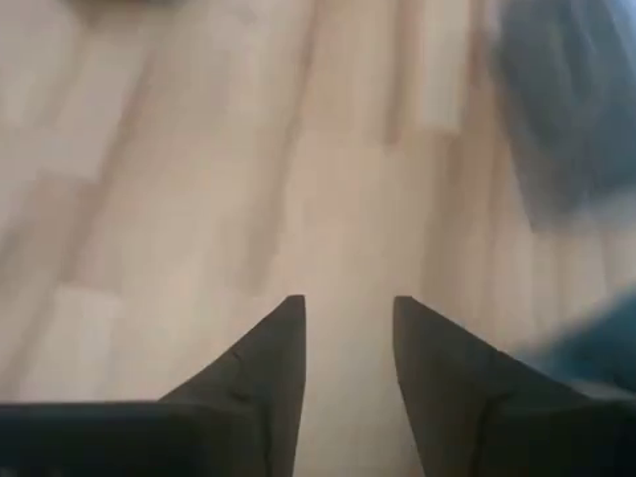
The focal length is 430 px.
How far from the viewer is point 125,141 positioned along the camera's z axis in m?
0.330

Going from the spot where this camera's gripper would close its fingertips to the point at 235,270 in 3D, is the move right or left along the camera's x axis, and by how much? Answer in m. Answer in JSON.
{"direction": "left", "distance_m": 0.068}

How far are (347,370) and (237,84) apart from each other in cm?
24.4

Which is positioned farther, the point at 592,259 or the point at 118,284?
the point at 592,259

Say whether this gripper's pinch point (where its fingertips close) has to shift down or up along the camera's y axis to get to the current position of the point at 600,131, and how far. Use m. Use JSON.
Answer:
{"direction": "up", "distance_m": 0.082}

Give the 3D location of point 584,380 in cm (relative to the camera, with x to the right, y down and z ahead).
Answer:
(15.9, 8.5, 25.4)

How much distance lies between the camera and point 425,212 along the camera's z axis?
13.10 inches

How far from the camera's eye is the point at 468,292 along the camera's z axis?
31.4 cm

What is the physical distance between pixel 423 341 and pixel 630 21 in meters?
0.230

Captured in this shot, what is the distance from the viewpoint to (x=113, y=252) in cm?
30.0

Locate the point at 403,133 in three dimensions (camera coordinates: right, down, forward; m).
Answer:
(0.071, -0.087, 0.356)

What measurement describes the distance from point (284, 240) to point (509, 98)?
0.231m

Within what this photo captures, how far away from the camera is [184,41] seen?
36.7 cm

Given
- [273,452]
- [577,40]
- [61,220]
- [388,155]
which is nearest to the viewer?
[273,452]

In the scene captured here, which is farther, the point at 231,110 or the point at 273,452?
the point at 231,110

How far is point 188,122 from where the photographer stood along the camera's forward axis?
1.117 feet

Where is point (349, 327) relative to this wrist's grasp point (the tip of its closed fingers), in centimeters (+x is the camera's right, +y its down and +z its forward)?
(1.2, 4.3, 18.7)

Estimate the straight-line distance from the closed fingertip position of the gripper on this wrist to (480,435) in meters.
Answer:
0.049

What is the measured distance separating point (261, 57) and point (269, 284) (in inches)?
7.86

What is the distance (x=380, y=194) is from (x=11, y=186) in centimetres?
27.4

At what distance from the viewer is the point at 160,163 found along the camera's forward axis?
12.84 inches

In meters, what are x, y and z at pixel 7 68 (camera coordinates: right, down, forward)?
(-0.252, -0.138, 0.343)

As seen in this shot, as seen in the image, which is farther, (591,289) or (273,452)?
(591,289)

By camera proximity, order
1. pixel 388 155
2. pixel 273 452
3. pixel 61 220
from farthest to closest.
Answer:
pixel 388 155 > pixel 61 220 > pixel 273 452

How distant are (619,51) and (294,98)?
22.2 cm

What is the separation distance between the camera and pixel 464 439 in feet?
0.225

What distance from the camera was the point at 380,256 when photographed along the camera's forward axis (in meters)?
0.317
